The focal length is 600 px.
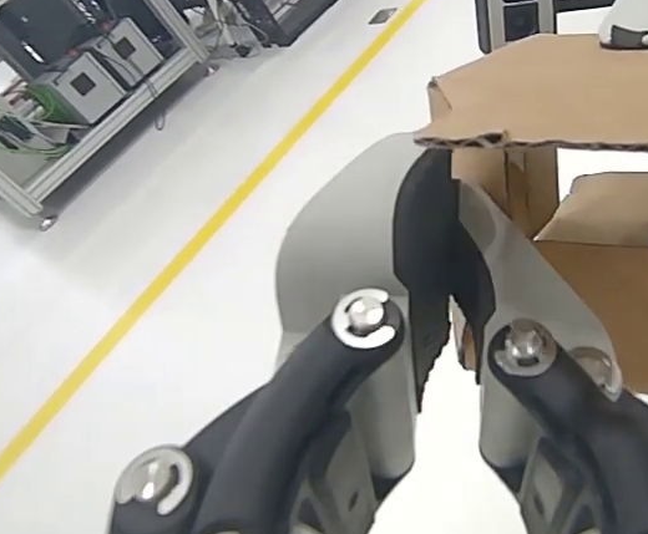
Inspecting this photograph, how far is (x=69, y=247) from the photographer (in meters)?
2.708

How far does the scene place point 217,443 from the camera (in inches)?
3.41

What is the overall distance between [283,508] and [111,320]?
7.211 ft

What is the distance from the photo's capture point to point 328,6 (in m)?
3.068

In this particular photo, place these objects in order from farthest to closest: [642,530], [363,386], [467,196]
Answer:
[467,196]
[363,386]
[642,530]

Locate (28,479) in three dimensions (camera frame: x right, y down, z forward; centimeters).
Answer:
(-80.3, 57.9, 186.2)

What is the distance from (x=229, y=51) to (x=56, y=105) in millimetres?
899

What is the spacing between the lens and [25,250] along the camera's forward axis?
2927 millimetres

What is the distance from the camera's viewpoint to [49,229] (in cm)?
294.4

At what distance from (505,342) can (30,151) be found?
3.149 meters

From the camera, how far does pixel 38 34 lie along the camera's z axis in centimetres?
325.8

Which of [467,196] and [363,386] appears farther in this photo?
[467,196]

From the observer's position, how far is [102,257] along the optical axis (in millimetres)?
2487

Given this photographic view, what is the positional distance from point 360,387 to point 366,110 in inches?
85.66

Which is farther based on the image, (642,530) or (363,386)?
(363,386)

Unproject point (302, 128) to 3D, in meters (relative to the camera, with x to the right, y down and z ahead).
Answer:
(-0.087, -0.535, 2.328)

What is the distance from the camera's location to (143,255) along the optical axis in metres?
2.330

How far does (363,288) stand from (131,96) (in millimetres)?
3186

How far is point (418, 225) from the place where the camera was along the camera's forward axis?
0.105 m

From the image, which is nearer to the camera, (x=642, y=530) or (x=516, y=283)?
(x=642, y=530)

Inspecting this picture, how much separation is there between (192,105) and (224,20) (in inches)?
19.17

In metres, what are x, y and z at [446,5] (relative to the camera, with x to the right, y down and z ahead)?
(0.509, -1.116, 2.396)

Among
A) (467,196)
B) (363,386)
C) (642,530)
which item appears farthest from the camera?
(467,196)
